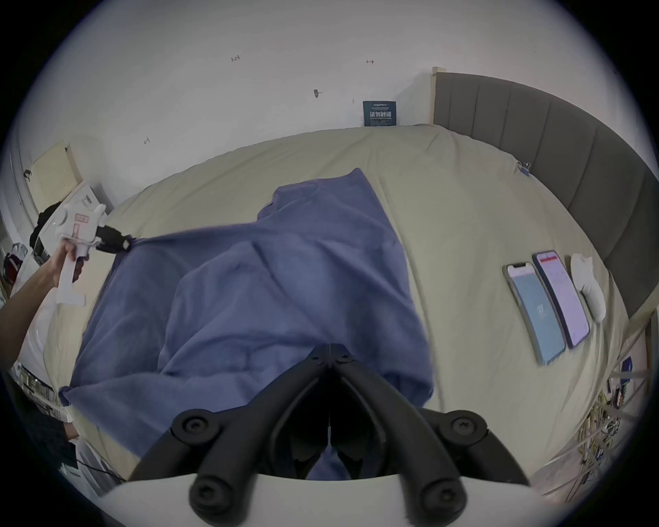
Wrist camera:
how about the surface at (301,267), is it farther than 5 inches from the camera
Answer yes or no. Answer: yes
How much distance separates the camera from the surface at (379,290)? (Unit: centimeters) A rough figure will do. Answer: About 18 centimeters.
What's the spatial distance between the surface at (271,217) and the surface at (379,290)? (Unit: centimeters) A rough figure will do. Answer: It's about 19 centimeters.
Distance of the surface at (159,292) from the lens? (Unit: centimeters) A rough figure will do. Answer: Estimated at 22 centimeters.
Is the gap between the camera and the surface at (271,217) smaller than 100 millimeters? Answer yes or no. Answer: no
